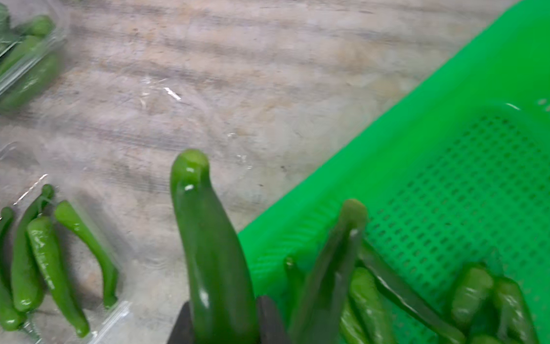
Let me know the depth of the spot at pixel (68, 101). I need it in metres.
0.320
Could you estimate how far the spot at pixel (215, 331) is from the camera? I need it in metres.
0.079
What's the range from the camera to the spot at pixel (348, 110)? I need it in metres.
0.335
